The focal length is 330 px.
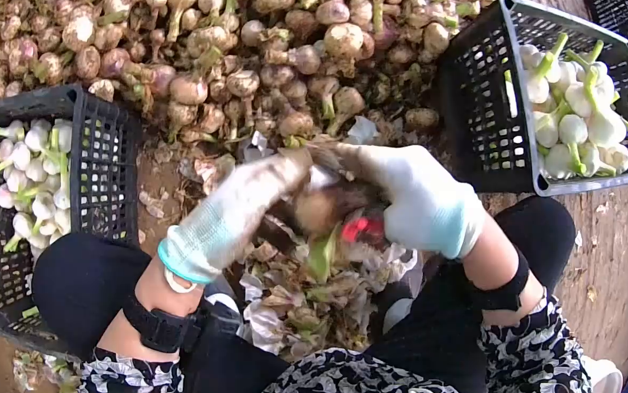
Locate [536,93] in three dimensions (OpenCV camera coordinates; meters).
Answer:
(0.374, -0.168, 0.434)

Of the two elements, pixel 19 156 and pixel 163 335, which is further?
pixel 19 156

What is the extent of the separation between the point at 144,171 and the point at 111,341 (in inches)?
17.53

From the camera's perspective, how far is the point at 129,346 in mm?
215

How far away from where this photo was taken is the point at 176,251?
0.746ft

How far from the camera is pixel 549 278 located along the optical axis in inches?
13.20

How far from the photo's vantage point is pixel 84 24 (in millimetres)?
398

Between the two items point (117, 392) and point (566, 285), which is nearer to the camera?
point (117, 392)

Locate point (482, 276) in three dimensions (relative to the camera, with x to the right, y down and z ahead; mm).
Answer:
(142, 67, 242)

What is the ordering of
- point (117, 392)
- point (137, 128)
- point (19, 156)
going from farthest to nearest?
1. point (137, 128)
2. point (19, 156)
3. point (117, 392)

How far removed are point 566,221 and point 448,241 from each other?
25.2 centimetres

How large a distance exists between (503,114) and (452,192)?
286mm

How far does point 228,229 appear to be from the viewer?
23.2 centimetres

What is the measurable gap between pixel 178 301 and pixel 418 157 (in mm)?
219

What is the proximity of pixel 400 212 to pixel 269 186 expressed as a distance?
3.98 inches

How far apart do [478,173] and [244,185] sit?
450 millimetres

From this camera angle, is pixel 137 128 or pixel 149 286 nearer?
pixel 149 286

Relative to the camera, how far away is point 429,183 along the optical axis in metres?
0.23

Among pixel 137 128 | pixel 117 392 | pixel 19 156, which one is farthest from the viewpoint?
pixel 137 128

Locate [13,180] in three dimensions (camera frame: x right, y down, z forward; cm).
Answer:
(-57.4, -2.8, 42.8)

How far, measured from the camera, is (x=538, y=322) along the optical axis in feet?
0.76

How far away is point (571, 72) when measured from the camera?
1.387 feet

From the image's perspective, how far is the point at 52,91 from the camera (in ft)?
1.19
